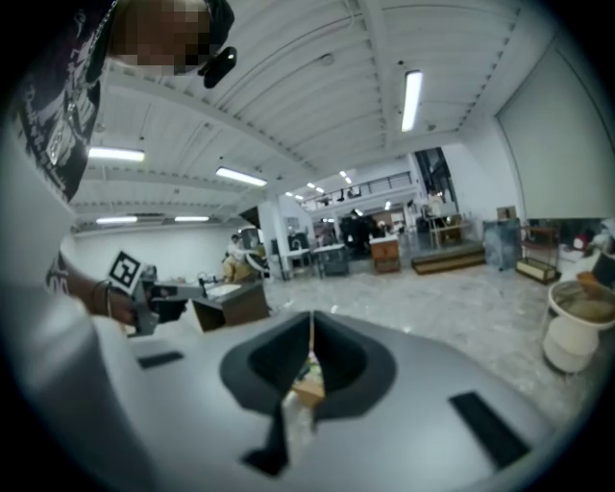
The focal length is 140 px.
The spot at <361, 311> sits 1.78 meters from the camera.
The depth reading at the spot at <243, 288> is 1.28 meters.
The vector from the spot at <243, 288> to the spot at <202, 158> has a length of 2.48 meters.
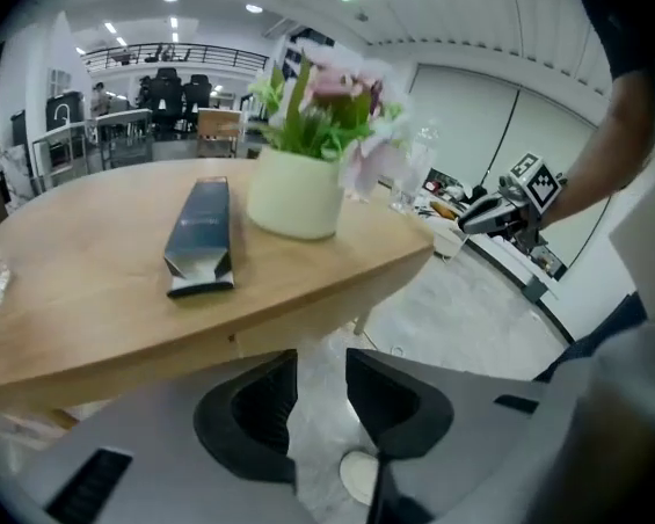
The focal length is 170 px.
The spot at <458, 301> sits 1.02 meters from the camera.
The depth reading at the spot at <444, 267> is 1.38 meters.
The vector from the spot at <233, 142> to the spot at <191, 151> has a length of 0.68 meters.
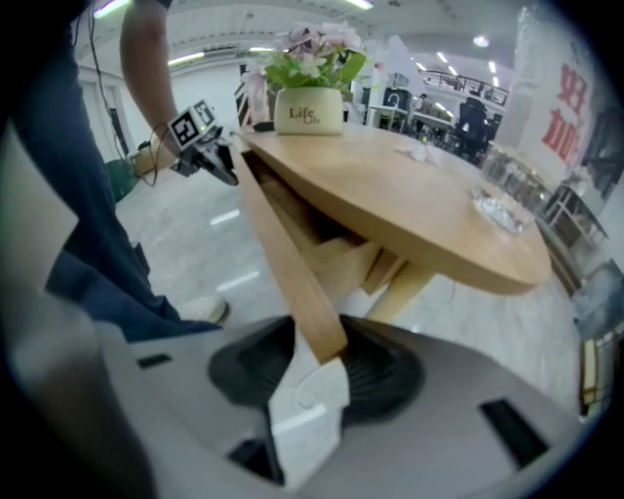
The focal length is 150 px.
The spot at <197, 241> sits 0.68 meters from the camera.
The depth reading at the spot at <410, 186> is 0.10 meters.
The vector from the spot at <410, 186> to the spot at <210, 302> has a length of 0.60 meters.
